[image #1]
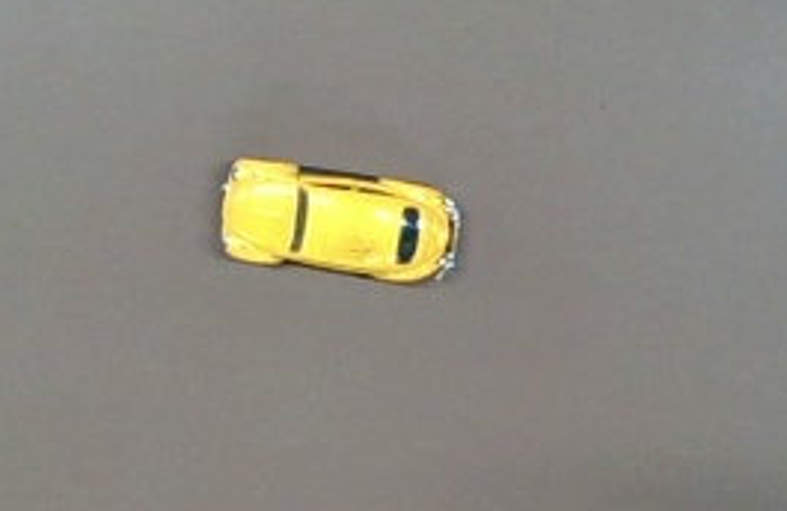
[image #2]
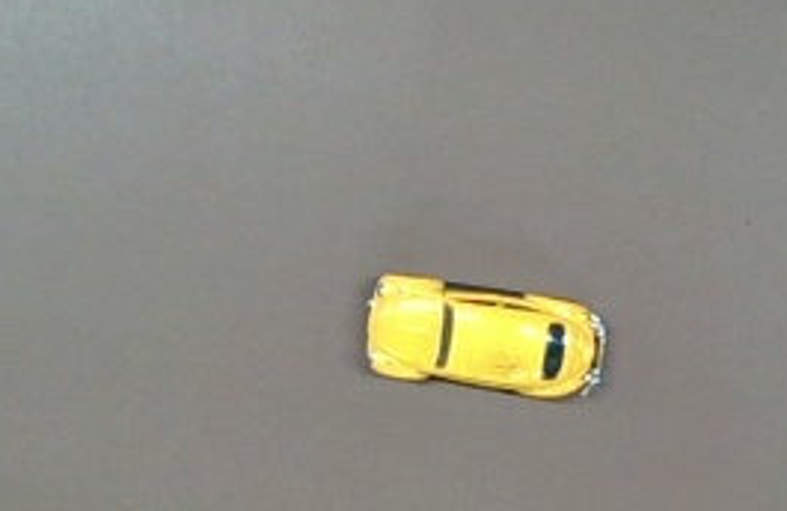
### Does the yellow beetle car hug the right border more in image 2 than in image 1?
yes

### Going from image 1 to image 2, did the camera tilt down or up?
up

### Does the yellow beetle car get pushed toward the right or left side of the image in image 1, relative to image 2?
left

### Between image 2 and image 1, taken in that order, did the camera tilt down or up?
down

